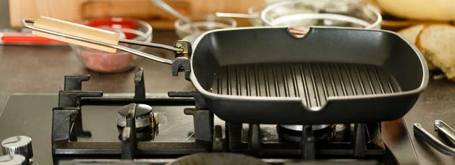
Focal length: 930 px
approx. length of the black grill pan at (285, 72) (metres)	0.54
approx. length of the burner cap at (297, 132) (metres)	0.06
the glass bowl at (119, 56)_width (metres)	0.12
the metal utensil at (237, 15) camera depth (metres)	1.55
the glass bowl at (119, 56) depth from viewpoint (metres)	1.42
